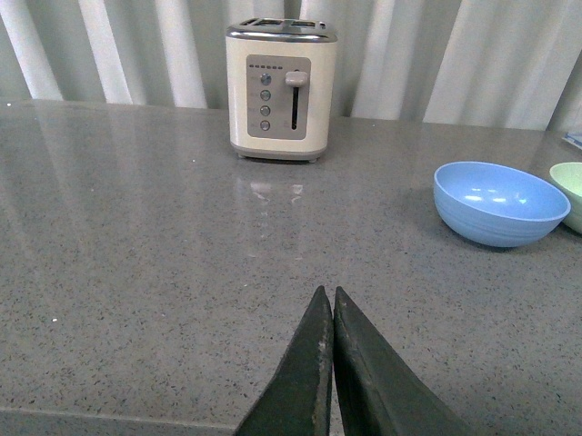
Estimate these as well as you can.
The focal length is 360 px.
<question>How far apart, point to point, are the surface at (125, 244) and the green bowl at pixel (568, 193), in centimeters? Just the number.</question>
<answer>47.1</answer>
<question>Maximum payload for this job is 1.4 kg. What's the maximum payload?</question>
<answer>1.4 kg</answer>
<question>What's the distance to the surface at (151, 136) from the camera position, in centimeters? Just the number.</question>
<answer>64.8</answer>
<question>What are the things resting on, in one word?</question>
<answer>Countertop</answer>
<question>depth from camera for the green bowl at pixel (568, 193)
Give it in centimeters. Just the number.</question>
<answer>38.8</answer>
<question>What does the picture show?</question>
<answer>A cream toaster stands at the back of a grey speckled surface, with a blue bowl and part of a pale green one to the right and dark pointed gripper tips in front.</answer>
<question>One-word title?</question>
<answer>Toaster</answer>
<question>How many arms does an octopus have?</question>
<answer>An octopus has eight arms.</answer>
